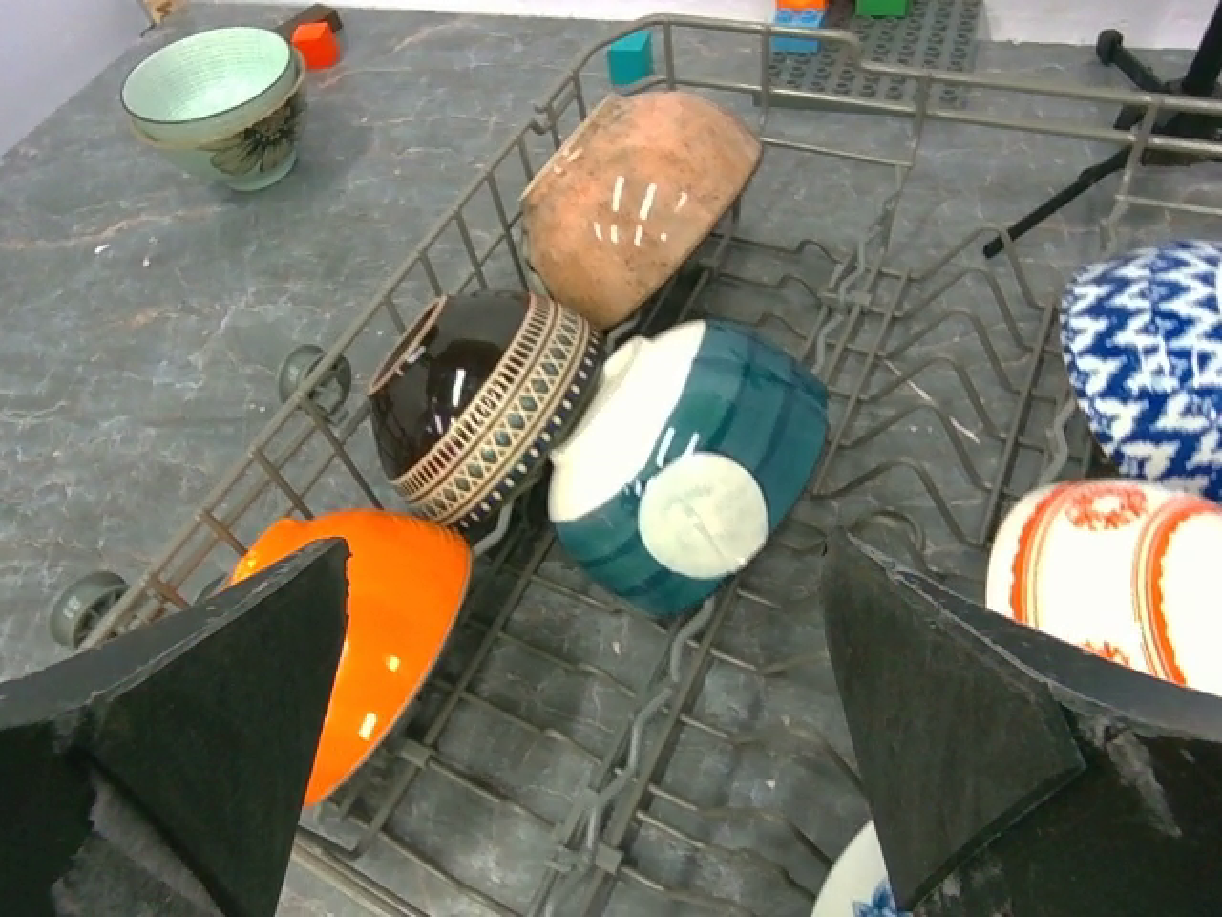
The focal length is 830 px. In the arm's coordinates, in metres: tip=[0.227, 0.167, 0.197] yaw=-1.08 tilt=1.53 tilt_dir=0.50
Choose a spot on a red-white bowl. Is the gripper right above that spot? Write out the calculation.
Red-white bowl: pixel (1161, 574)
Going straight down, the gripper lands at: (674, 814)
Offset right in the image: about 0.147 m
Offset up in the image: about 0.035 m
Image right, in the arm's axes = (cos(yaw), sin(yaw)) = (cos(-1.08), sin(-1.08)) = (0.471, -0.882)
Image up, in the arm's axes = (-sin(yaw), cos(yaw)) = (0.882, 0.471)
Move = offset right * image right + offset up * image up = 0.147 * (0.471, -0.882) + 0.035 * (0.882, 0.471) = (0.100, -0.113) m
Goal = tip + move = (0.227, 0.167) + (0.100, -0.113) = (0.327, 0.054) m
Distance to move = sqrt(0.100^2 + (-0.113)^2) = 0.151 m
Lined up (within 0.02 m)? 0.151 >= 0.02, so no
